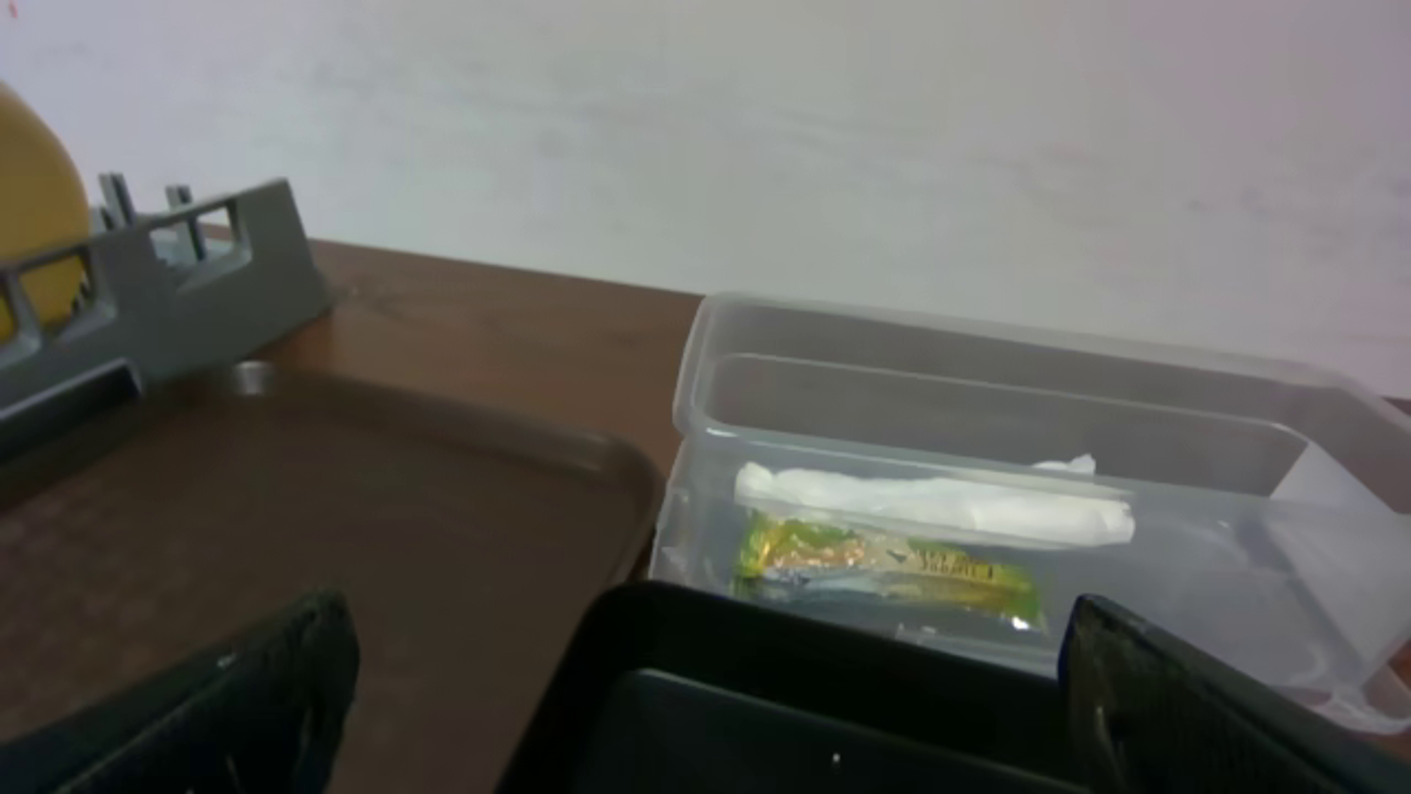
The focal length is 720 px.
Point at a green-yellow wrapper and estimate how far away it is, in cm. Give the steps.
Position in the image: (810, 561)
Opposite edges: (742, 552), (1037, 589)
Size in the image = √((1037 - 742)² + (589 - 552)²) = 297 px
Physical size ≈ 13.4 cm
Distance = focal length · physical size / size in the image = 720 · 13.4 / 297 = 32.5 cm
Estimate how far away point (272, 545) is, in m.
0.322
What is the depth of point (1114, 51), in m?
0.487
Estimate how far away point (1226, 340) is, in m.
0.572
